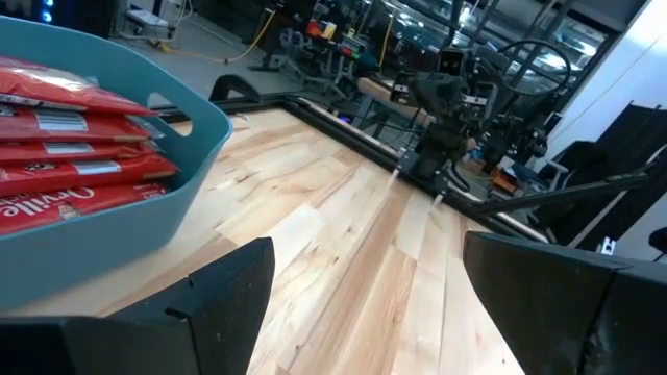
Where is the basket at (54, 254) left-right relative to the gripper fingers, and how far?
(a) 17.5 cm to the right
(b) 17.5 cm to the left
b

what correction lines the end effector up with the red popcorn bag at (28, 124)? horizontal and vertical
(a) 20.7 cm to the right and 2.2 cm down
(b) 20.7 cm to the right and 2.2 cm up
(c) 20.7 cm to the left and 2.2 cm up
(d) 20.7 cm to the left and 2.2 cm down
c

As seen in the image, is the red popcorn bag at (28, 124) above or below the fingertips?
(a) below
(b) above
b

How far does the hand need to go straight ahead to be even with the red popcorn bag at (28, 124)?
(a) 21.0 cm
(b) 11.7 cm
b

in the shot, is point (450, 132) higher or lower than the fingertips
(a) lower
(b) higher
b

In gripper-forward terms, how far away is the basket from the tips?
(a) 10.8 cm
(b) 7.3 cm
b

